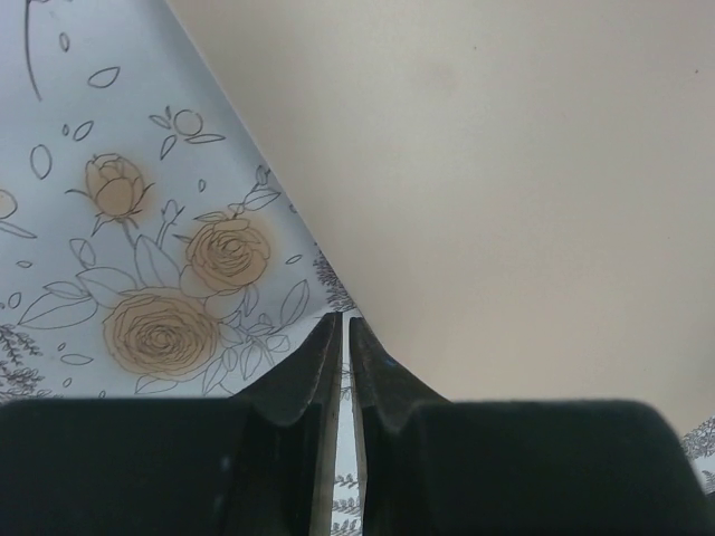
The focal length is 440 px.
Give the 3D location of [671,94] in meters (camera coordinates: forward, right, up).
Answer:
(0.155, 0.116, 0.064)

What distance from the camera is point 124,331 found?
154 mm

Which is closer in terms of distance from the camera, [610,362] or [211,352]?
[211,352]

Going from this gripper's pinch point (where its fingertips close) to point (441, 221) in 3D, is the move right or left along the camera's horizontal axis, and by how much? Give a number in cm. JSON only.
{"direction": "right", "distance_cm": 3.5}

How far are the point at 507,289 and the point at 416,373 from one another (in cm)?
5.2

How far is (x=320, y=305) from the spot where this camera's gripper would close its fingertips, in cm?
2.0

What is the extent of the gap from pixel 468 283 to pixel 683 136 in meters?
0.097

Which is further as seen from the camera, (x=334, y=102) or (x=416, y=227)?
(x=416, y=227)

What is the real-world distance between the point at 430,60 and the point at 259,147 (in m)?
0.059

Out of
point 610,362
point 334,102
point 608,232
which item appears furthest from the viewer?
point 610,362

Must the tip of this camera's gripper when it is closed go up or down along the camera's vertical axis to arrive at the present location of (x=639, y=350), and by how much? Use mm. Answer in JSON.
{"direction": "down", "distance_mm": 21}

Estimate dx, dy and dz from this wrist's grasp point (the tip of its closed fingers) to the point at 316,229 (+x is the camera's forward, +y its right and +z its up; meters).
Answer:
(0.001, -0.010, 0.033)

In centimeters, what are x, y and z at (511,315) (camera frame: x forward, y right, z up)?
(18.5, 6.9, -1.8)

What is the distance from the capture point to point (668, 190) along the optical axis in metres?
0.174

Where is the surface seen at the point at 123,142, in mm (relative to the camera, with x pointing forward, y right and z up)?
(125, -65, 37)

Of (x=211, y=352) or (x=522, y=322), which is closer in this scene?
(x=211, y=352)

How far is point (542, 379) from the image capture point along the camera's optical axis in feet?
0.690

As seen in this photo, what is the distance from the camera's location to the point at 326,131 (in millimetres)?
137

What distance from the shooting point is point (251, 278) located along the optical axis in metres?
0.154

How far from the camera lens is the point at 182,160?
131 millimetres

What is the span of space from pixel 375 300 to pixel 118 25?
117mm

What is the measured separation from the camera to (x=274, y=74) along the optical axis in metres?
0.126

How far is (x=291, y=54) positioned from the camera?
0.125 metres

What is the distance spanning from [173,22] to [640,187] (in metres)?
0.173

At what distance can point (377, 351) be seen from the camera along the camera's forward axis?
0.108 meters

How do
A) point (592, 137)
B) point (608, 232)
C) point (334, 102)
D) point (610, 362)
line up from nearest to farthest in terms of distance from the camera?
1. point (334, 102)
2. point (592, 137)
3. point (608, 232)
4. point (610, 362)

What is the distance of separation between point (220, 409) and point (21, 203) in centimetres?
13.0
